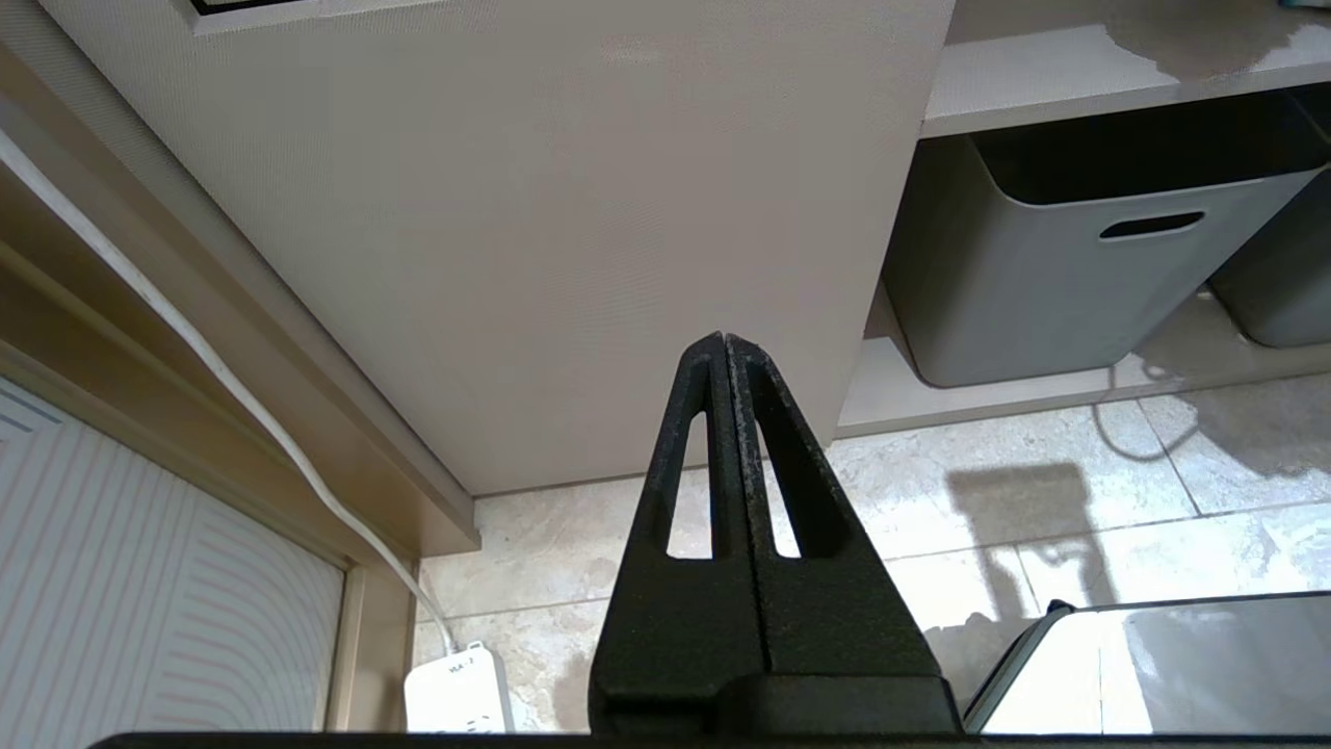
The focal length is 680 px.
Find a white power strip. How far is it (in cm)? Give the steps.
Pixel: (454, 685)
Endpoints: (404, 695), (506, 685)
Size in the image = sqrt((506 - 404)^2 + (695 - 685)^2) = 102 px
Real size: about 10.6 cm
Depth = focal length * real size / size in the image = 680 * 10.6 / 102 = 70.7 cm
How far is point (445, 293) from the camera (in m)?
0.47
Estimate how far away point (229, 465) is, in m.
0.47
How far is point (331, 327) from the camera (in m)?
0.48
